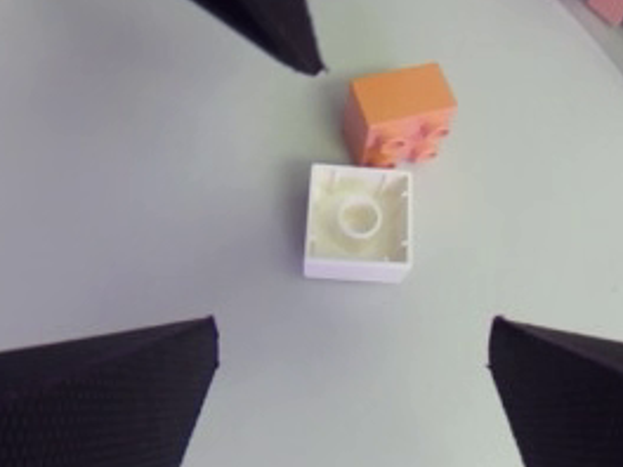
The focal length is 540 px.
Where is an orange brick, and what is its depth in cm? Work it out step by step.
Location: (399, 102)
Opposite edges: (391, 71), (408, 159)
Apparent size = √((408 − 391)² + (159 − 71)²) = 90 px
Actual size ≈ 3.1 cm
Depth = focal length × actual size ÷ apparent size = 540 × 3.1 ÷ 90 = 18.6 cm
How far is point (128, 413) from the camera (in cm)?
7.1
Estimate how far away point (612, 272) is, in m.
0.19
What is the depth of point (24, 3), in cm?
20.9
